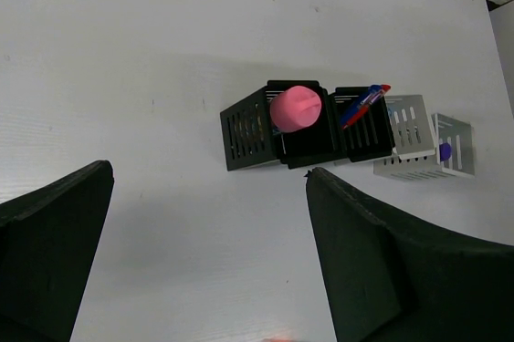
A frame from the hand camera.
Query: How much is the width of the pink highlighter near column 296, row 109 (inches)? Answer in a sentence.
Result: The span of the pink highlighter near column 296, row 109 from edge to edge is 2.0 inches.
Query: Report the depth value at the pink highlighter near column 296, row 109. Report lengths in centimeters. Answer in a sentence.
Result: From where the picture was taken, the pink highlighter near column 296, row 109 is about 34.0 centimeters away.
